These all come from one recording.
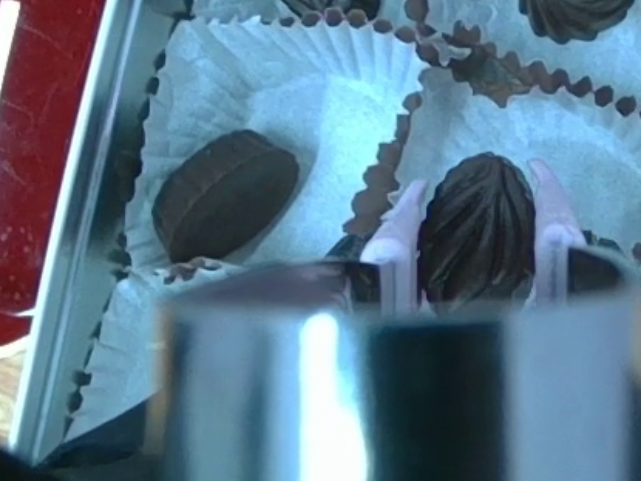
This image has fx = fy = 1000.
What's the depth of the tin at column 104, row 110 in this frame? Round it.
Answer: 9in.
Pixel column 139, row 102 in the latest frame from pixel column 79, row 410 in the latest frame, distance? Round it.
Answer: About 3in apart.
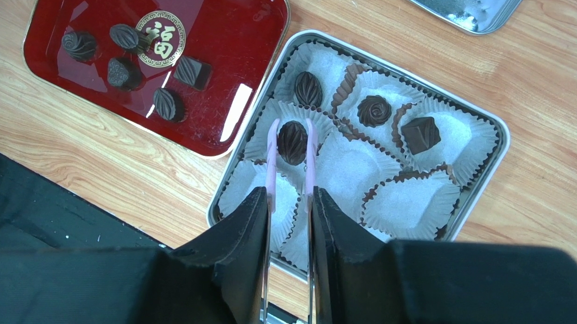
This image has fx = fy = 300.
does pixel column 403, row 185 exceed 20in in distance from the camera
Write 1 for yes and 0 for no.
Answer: 0
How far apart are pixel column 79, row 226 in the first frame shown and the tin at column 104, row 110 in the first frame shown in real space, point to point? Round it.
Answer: The distance is about 1in.
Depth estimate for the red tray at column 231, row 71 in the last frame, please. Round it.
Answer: It's 11in away.
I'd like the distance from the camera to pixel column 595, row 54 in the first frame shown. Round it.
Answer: Around 9in.
